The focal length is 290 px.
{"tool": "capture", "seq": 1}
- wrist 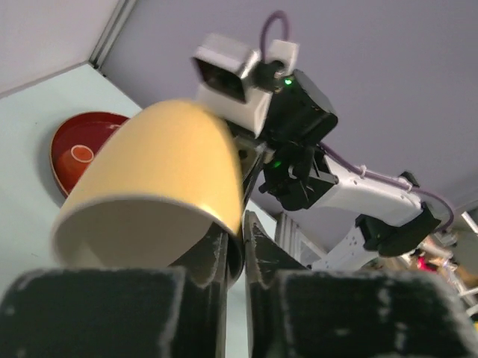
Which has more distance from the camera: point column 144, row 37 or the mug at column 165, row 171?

Point column 144, row 37.

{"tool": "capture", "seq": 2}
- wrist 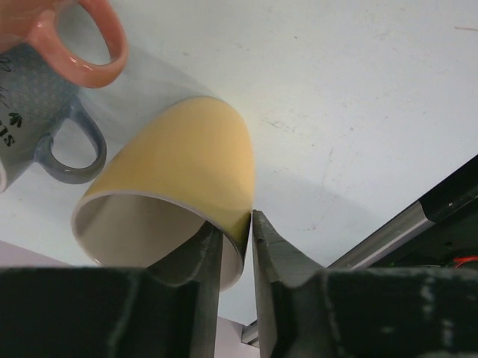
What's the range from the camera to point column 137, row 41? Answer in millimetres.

174mm.

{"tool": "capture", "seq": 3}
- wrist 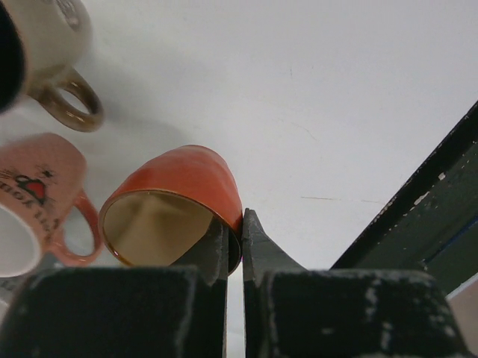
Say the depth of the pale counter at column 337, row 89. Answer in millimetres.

204mm.

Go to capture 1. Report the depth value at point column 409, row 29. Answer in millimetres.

615mm.

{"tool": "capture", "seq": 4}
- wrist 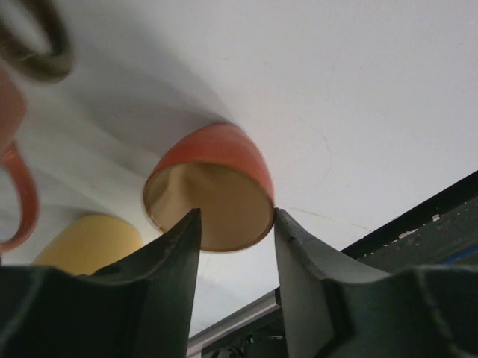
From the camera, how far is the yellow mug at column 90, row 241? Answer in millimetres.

199mm.

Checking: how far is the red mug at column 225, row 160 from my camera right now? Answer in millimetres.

135mm.

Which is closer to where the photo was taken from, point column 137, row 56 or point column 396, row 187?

Point column 137, row 56.

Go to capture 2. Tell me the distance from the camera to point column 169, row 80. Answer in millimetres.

188mm.

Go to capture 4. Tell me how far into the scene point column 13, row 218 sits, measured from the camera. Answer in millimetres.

225mm.

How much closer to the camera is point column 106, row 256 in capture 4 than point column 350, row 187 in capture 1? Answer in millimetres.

165mm.

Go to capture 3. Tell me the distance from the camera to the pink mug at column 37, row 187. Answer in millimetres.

170mm.

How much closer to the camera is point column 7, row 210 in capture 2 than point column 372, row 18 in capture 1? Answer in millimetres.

297mm.

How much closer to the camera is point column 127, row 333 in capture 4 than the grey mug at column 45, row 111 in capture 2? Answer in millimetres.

95mm.

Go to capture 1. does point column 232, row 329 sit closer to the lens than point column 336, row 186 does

Yep.

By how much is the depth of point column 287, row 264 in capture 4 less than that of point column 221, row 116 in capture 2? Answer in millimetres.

56mm.

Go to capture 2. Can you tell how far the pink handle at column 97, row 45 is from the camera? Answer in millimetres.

179mm.

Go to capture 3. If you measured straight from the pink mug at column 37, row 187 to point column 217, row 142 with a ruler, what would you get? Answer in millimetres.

120mm.

